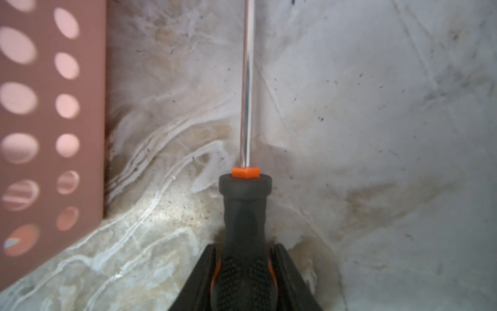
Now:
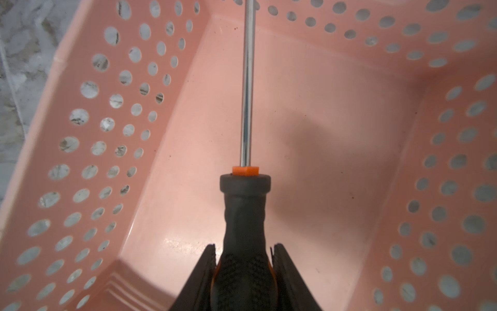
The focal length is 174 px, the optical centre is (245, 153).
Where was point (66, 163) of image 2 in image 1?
out of view
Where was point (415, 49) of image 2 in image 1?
out of view
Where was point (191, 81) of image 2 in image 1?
out of view
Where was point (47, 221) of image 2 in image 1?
out of view
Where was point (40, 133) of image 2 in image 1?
out of view
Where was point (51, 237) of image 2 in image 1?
out of view
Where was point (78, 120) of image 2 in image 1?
out of view
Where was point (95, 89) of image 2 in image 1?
out of view
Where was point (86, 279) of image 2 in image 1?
out of view
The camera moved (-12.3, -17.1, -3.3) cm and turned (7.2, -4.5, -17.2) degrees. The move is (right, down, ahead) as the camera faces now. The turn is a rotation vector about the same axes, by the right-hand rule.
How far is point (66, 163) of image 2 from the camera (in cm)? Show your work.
Same point in image 1: out of view, so can't triangulate
Depth by eye ≈ 9.5 cm
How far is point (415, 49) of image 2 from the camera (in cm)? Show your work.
Same point in image 1: out of view, so can't triangulate
Depth by eye ≈ 11.2 cm
